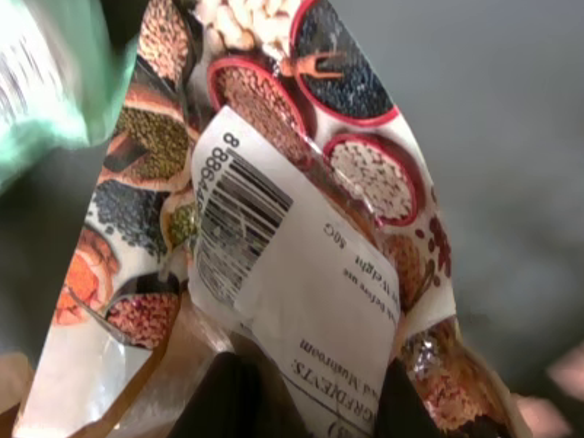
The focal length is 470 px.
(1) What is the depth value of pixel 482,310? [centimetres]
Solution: 15.8 centimetres
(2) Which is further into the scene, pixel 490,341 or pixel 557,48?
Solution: pixel 490,341
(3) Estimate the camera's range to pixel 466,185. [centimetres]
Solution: 14.8 centimetres
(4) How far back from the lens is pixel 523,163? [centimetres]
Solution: 14.6 centimetres
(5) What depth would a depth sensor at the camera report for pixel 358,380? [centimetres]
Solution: 7.3 centimetres
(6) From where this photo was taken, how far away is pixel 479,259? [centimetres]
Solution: 15.4 centimetres
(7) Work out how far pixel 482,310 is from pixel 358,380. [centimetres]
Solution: 10.1 centimetres
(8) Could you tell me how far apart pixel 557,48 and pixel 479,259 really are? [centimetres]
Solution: 6.8 centimetres
